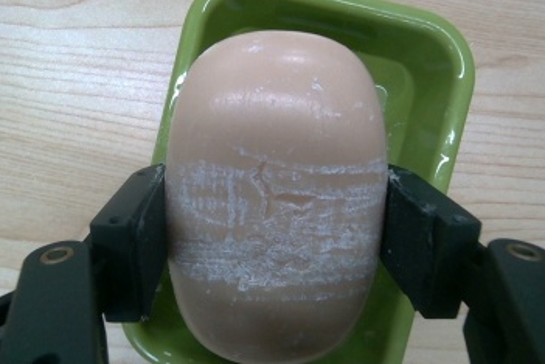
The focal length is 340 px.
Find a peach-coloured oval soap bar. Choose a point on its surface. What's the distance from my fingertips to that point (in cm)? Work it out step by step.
Where the fingertips would meet: at (277, 196), depth: about 11.2 cm
Peach-coloured oval soap bar: at (275, 176), depth: about 7.1 cm
Forward = object depth - fingertip depth = 7.1 - 11.2 = -4.1 cm
Right of the fingertips: about -0.4 cm
Down from the fingertips: about -0.7 cm
Distance = sqrt(forward^2 + right^2 + down^2) = sqrt((-4.1)^2 + (-0.4)^2 + (-0.7)^2) = 4.2 cm
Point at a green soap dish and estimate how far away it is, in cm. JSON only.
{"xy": [410, 47], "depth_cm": 10.8}
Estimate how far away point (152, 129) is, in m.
0.136
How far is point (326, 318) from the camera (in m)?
0.080
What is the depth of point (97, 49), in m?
0.137
